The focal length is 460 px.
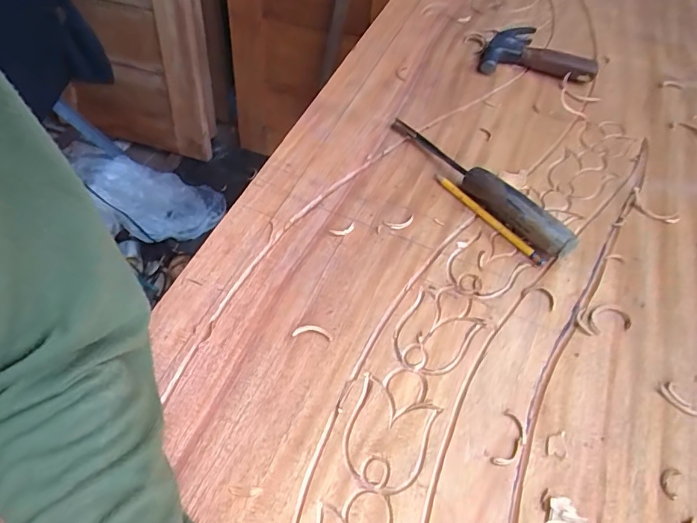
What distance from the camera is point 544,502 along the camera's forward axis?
0.33 meters

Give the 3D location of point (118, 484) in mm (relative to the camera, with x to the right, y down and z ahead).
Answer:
(-134, 130, 268)

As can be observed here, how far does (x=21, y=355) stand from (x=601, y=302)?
0.46 meters

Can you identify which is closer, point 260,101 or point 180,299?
point 180,299

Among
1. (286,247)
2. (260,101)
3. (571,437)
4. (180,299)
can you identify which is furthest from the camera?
(260,101)

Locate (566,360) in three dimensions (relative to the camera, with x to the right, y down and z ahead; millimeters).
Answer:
(187, 85, 394)

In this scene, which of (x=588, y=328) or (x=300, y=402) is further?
(x=588, y=328)

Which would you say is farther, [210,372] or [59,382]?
[210,372]

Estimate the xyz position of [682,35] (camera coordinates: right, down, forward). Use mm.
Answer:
(518, -350, 710)

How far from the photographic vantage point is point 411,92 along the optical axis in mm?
588

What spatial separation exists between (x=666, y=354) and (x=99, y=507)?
17.53 inches

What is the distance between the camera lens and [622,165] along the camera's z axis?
0.54 meters

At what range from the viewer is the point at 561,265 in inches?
17.65

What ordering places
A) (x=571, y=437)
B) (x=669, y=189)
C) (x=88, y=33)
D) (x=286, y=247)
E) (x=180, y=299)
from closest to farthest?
(x=571, y=437)
(x=180, y=299)
(x=286, y=247)
(x=669, y=189)
(x=88, y=33)

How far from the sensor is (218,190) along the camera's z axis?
1727 mm

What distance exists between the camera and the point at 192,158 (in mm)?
1765

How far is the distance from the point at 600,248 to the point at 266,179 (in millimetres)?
353

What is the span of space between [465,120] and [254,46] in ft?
3.74

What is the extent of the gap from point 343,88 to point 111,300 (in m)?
0.43

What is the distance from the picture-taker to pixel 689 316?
0.42 metres

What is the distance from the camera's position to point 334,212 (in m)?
0.47

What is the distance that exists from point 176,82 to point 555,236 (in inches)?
58.25

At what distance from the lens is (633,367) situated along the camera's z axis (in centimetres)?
39.4
